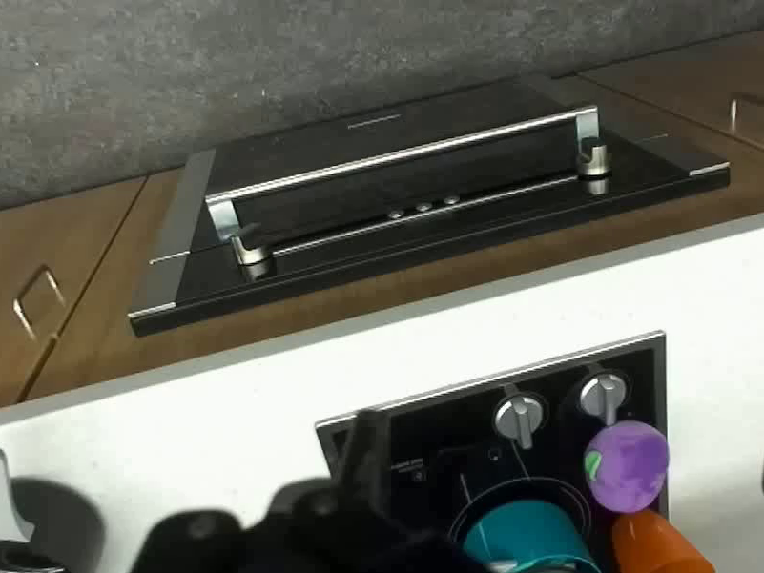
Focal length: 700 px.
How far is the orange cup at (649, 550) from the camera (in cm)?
65.7
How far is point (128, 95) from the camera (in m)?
1.220
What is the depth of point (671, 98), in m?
0.966
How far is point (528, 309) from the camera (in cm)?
54.3
